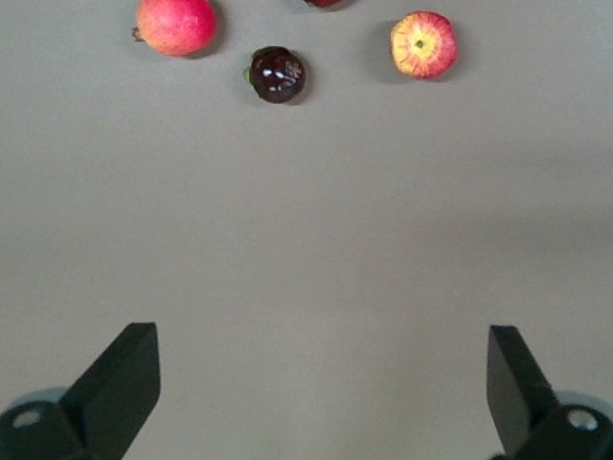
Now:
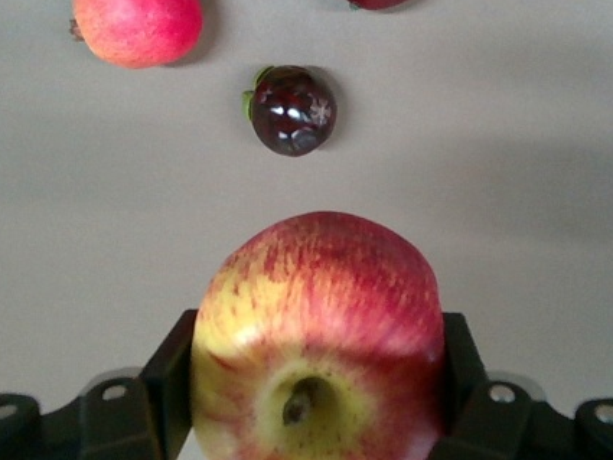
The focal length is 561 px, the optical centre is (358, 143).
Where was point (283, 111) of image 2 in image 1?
[271, 73]
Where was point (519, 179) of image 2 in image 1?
[429, 111]
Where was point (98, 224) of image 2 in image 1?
[147, 174]
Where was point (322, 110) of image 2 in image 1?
[295, 69]
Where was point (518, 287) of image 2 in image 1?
[438, 187]
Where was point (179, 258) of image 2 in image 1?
[205, 193]
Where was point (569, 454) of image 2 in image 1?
on the gripper
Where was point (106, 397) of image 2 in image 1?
on the gripper
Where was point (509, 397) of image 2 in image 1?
on the gripper
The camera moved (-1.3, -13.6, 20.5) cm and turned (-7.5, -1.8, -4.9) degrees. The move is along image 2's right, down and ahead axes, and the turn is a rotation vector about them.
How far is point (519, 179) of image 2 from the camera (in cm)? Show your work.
In image 1: (429, 111)
Lens distortion: small
With the camera's turn undone = (429, 111) rotated by (7.5, 1.8, 4.9) degrees = (454, 43)
Disparity in y = 43 - 179 = -136 px
Pixels from centre = 43 - 143 = -100 px
Depth = (focal length * move down - pixels from centre * move ahead) / disparity = (561 * (-13.6) - (-100) * 20.5) / (-136) = (-7629.6 - (-2050)) / (-136) = -5579.6 / (-136) = 41.0 cm
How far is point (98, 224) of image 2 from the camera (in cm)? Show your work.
In image 1: (147, 174)
Lens distortion: small
With the camera's turn undone = (147, 174) rotated by (7.5, 1.8, 4.9) degrees = (167, 83)
Disparity in y = 83 - 224 = -141 px
Pixels from centre = 83 - 143 = -60 px
Depth = (focal length * move down - pixels from centre * move ahead) / disparity = (561 * (-13.6) - (-60) * 20.5) / (-141) = (-7629.6 - (-1230)) / (-141) = -6399.6 / (-141) = 45.4 cm
